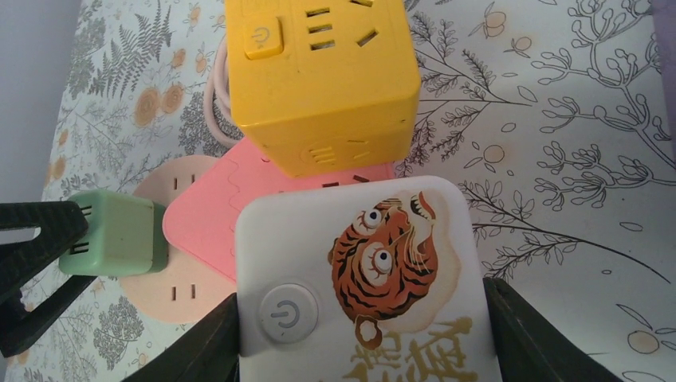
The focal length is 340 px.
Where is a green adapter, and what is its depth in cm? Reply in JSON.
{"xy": [120, 250], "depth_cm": 16.9}
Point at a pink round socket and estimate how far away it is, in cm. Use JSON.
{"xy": [177, 294], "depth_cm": 19.4}
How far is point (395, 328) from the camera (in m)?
0.074
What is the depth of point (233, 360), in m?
0.075
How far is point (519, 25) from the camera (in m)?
0.164
